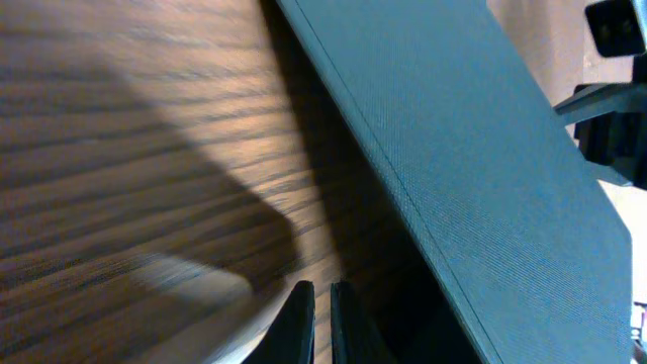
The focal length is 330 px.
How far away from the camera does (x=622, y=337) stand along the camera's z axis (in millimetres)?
124

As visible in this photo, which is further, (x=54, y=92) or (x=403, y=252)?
(x=403, y=252)

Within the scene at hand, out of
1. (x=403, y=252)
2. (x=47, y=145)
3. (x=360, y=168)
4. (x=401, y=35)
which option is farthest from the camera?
(x=403, y=252)

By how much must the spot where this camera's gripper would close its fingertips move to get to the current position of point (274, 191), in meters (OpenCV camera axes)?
(-0.015, -0.031, 0.008)

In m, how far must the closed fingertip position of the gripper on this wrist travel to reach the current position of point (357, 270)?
0.043

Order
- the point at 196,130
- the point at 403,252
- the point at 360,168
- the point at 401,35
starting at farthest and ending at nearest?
the point at 403,252, the point at 360,168, the point at 401,35, the point at 196,130

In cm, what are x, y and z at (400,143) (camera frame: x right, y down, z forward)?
(2.0, -1.0, 8.6)

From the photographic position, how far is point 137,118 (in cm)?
7.3

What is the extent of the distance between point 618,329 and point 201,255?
0.154 meters

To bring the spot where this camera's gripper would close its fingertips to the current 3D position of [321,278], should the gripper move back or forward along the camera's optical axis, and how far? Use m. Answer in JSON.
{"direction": "forward", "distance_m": 0.025}

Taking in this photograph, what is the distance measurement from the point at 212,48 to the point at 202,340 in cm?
7.8

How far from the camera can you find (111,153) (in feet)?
0.229

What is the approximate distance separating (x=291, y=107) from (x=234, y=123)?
2.2 centimetres

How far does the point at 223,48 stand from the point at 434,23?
8.9 cm

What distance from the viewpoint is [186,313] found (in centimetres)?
8.3

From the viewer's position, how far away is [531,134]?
0.494ft

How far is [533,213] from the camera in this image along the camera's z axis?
4.64 inches

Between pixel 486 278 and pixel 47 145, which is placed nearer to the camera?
pixel 47 145

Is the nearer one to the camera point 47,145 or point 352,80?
point 47,145

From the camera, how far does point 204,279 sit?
0.087 meters

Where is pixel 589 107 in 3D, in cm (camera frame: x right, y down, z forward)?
(17.4, -4.9, 21.3)

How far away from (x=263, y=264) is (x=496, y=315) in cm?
6.5

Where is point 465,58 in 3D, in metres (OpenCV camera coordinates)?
(0.059, -0.053, 0.138)

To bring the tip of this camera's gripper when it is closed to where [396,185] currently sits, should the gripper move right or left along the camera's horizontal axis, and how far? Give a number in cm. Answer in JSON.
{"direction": "right", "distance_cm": 1.8}

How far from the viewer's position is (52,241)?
0.063m

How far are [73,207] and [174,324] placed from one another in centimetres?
3.6

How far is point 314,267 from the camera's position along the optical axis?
117mm
